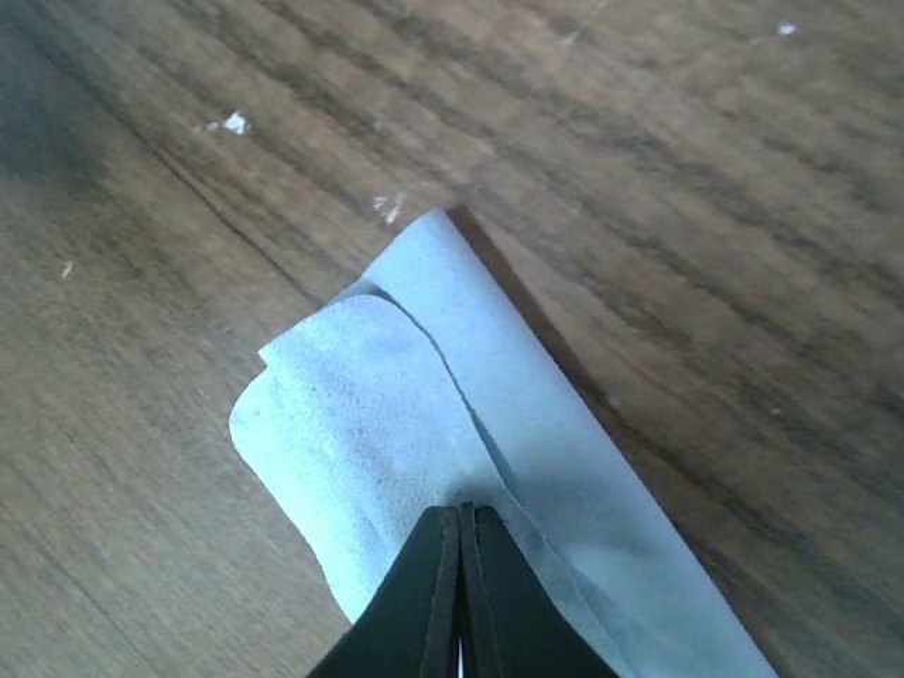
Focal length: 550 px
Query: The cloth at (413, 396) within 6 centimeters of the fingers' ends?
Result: Yes.
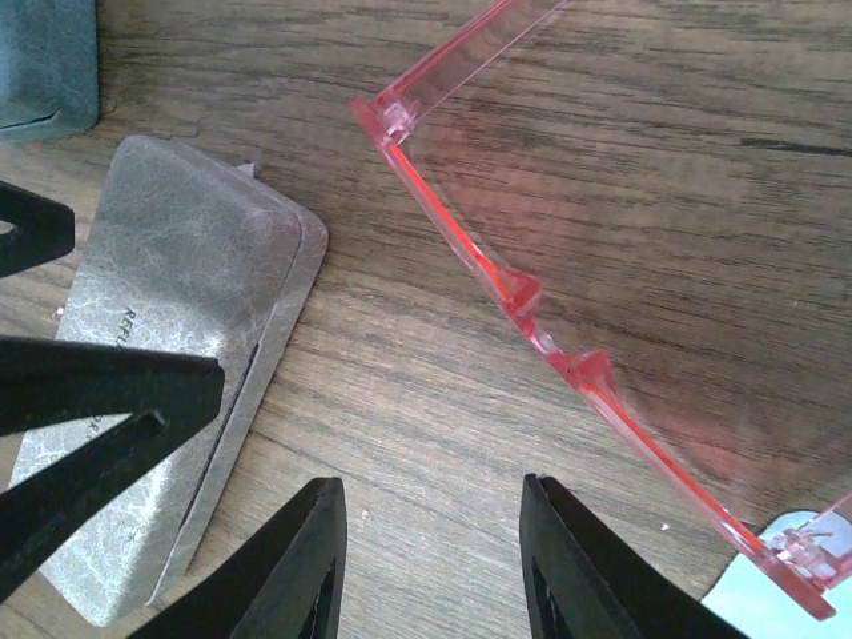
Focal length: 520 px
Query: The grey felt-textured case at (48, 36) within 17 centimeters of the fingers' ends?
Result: No.
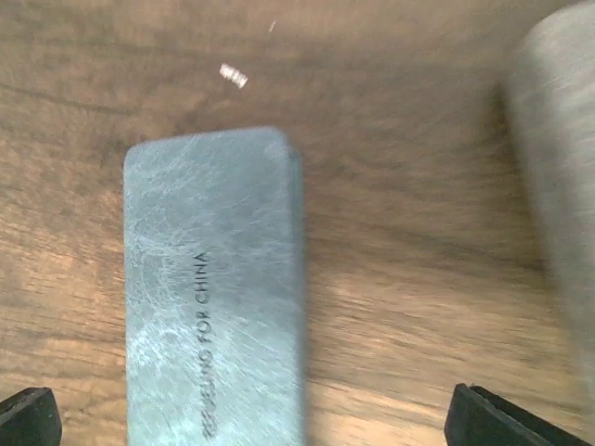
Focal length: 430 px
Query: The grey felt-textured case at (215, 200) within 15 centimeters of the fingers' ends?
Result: Yes.
